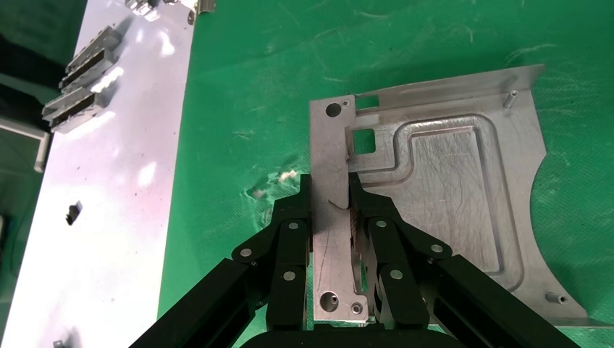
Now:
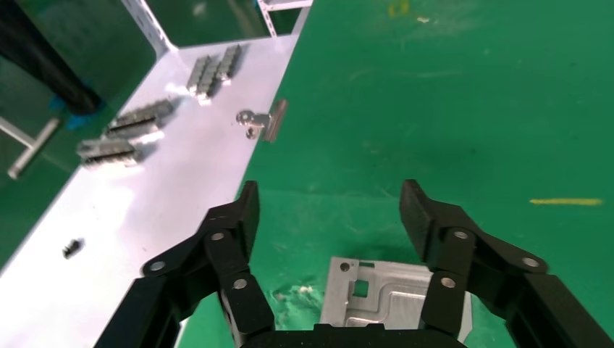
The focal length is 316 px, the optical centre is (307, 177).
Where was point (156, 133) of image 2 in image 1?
[114, 70]
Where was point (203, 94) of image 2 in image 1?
[145, 5]
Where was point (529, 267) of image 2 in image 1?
on the gripper
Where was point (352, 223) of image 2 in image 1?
[331, 72]
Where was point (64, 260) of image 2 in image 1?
[69, 227]
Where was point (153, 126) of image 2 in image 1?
[106, 62]
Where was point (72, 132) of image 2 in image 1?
hidden
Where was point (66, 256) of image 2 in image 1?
[70, 223]
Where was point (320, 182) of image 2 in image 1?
[279, 35]
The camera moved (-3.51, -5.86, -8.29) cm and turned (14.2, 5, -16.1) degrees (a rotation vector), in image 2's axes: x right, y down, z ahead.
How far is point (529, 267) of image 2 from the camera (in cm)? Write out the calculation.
Match in image 1: it moves with the camera, so can't triangulate
Estimated depth ≈ 9.8 cm
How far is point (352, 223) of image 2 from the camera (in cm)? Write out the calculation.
Match in image 1: (331, 72)
Lens distortion: small
Without the rotation = (331, 72) rotated by (-14.2, -5, 16.1) degrees = (319, 160)
Shift in y = 160 - 223 = -63 px
Pixels from centre = 160 - 177 = -17 px
Depth = (focal length × move down - pixels from centre × move ahead) / shift = (316 × (-5.86) - (-17) × (-8.29)) / (-63) = (-1851.76 - 140.93) / (-63) = -1992.69 / (-63) = 31.6 cm
